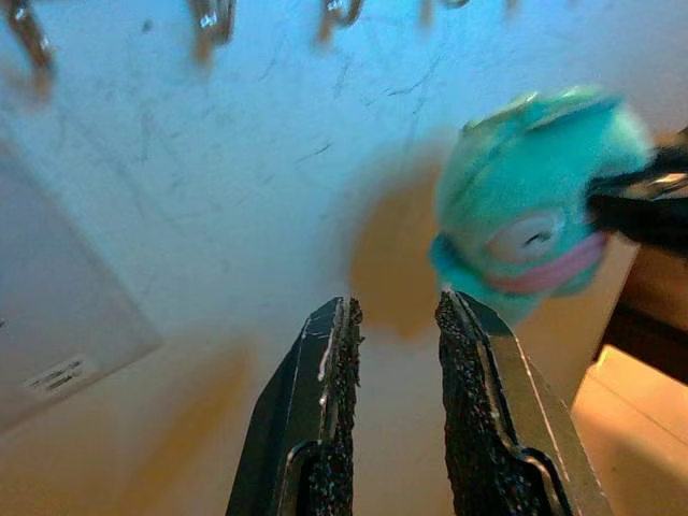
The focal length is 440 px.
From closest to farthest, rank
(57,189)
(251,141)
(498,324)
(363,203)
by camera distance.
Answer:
1. (498,324)
2. (57,189)
3. (251,141)
4. (363,203)

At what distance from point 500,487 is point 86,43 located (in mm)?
134

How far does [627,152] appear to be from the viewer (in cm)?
14.1

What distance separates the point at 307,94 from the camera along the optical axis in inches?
5.74

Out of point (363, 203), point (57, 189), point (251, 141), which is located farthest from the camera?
point (363, 203)

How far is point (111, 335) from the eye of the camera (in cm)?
14.7

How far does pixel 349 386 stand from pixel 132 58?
103 millimetres

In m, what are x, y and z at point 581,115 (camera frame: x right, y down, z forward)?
(0.072, -0.044, 0.135)

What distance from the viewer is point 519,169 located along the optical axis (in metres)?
0.139

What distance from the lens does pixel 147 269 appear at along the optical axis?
0.144 meters

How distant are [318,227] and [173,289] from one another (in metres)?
0.057

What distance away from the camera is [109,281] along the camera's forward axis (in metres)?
0.139

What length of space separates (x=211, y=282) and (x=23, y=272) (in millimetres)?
55

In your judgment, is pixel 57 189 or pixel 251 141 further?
pixel 251 141

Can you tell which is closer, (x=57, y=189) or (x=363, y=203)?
(x=57, y=189)

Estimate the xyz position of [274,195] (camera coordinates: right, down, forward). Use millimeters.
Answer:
(-26, -22, 156)

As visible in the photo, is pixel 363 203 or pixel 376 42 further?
pixel 363 203

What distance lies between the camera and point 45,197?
4.76 inches

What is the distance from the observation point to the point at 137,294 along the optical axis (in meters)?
0.146

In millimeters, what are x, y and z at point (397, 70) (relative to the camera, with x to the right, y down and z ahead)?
(18, -67, 158)

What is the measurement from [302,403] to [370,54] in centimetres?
12.3

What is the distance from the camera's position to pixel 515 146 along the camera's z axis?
5.42 inches
